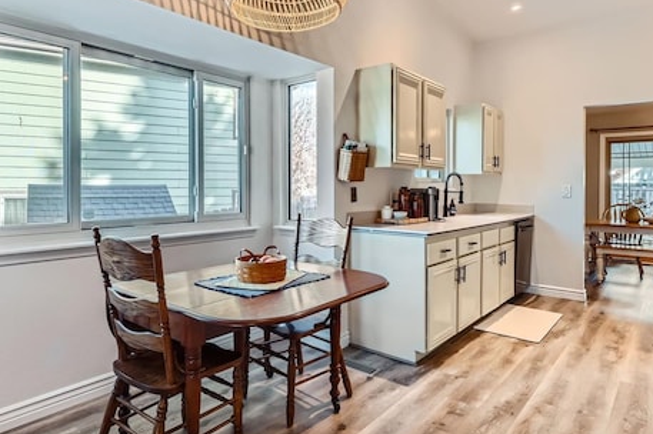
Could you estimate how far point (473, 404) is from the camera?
8.64 feet

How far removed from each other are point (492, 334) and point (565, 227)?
1.82 m

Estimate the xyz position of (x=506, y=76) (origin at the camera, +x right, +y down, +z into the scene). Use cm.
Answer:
(202, -160, 515)

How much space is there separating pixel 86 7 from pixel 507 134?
4476mm

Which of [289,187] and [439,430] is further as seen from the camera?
[289,187]

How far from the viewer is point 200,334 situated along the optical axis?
174 cm

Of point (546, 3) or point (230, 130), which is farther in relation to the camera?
point (546, 3)

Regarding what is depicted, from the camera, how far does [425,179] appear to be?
14.9 feet

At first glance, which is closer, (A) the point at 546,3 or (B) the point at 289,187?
(B) the point at 289,187

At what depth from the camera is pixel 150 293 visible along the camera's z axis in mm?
1987

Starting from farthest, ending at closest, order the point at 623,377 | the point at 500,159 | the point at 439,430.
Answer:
the point at 500,159 → the point at 623,377 → the point at 439,430

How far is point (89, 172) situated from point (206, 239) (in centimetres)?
89

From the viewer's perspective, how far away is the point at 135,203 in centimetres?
279

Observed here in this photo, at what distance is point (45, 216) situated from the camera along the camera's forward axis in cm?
236

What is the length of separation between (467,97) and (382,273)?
2.97 metres

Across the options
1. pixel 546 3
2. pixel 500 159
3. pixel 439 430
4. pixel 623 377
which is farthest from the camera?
pixel 500 159

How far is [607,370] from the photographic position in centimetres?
315

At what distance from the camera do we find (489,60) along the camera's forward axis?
17.2 feet

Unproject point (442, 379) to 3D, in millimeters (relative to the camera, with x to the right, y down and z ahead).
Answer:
(713, 1003, 2961)

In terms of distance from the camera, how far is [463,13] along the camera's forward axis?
4.71m

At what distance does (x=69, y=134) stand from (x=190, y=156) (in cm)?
84

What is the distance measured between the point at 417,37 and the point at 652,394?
3.25m

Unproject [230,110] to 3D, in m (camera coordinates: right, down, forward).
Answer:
(-0.73, -0.81, 3.36)
